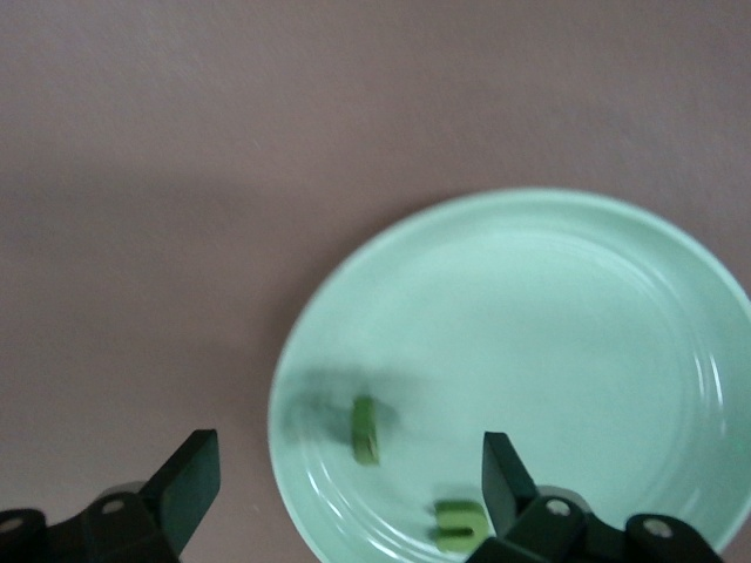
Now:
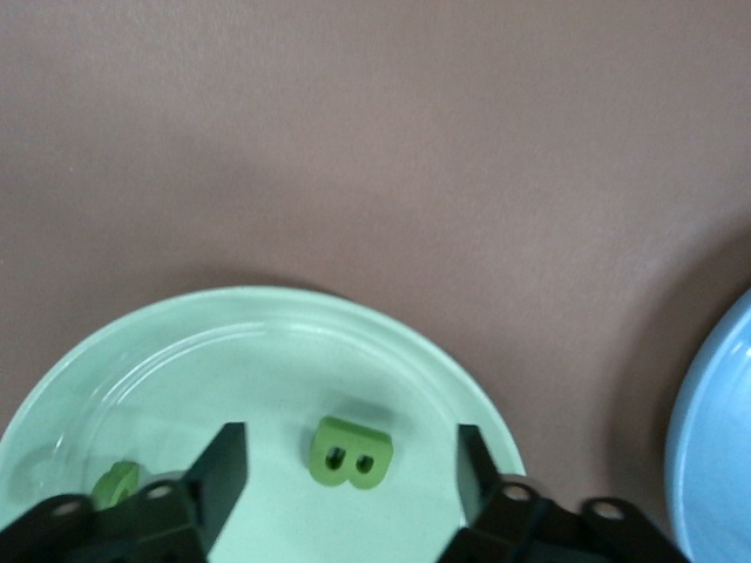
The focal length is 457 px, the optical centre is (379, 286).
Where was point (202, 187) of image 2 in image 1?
[372, 121]
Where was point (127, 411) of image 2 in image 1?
[351, 345]
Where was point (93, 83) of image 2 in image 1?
[255, 51]
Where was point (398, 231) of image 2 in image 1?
[567, 115]
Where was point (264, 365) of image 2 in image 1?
[466, 275]
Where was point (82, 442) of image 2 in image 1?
[320, 381]
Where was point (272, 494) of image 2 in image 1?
[493, 395]
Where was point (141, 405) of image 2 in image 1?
[362, 338]
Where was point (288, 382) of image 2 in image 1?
[490, 287]
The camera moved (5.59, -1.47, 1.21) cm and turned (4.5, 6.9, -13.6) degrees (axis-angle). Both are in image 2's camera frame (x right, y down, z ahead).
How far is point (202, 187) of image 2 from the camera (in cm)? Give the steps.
Same point in image 1: (372, 121)
Lens distortion: small
Without the rotation = (372, 121) rotated by (-4.5, -6.9, 13.6) degrees = (352, 156)
Parallax in x = 352 − 202 = 150 px
Pixels from centre = 352 − 379 = -27 px
Depth = (focal length × move right − pixels from centre × move ahead) / parallax = (457 × 5.59 − (-27) × 1.21) / 150 = (2554.63 − (-32.67)) / 150 = 2587.3 / 150 = 17.2 cm
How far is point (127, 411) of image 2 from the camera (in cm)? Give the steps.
Same point in image 1: (351, 345)
Lens distortion: small
Without the rotation = (351, 345) rotated by (-4.5, -6.9, 13.6) degrees = (277, 368)
Parallax in x = 277 − 127 = 150 px
Pixels from centre = 277 − 379 = -102 px
Depth = (focal length × move right − pixels from centre × move ahead) / parallax = (457 × 5.59 − (-102) × 1.21) / 150 = (2554.63 − (-123.42)) / 150 = 2678.05 / 150 = 17.9 cm
